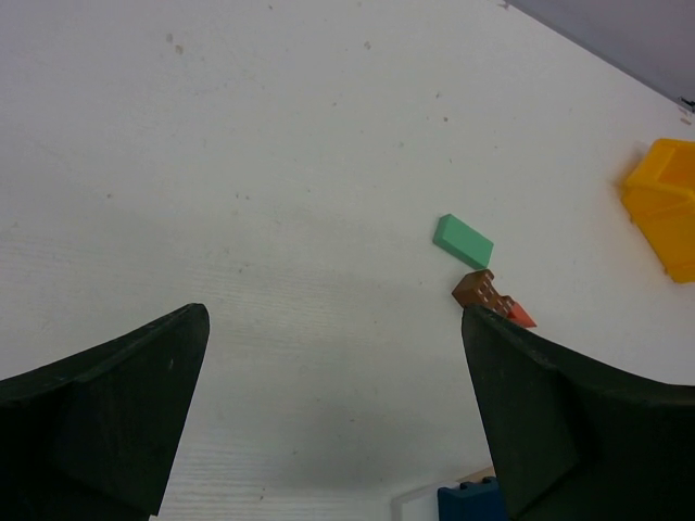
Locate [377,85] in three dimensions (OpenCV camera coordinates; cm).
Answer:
(2.3, -17.6, 41.5)

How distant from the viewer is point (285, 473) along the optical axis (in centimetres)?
30.1

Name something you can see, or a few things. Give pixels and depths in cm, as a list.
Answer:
- green block (464, 240): 40.7 cm

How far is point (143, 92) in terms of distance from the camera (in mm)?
311

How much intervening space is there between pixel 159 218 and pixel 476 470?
1.118 ft

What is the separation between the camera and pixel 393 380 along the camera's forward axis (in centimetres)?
35.9

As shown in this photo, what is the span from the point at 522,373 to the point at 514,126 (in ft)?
1.545

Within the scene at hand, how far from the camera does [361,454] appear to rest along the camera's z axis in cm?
33.2

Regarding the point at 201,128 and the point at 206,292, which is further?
the point at 201,128

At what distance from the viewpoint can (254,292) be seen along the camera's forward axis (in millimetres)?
318

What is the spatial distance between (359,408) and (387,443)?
3.8cm

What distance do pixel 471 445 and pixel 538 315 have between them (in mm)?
162

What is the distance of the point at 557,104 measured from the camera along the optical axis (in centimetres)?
54.9

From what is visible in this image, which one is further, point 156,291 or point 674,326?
point 674,326

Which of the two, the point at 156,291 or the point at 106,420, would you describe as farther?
the point at 156,291

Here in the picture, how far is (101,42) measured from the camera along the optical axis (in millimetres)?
305

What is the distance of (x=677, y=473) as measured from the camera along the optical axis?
0.179 feet

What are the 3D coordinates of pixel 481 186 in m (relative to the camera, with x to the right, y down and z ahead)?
(0.137, -0.084, 0.456)
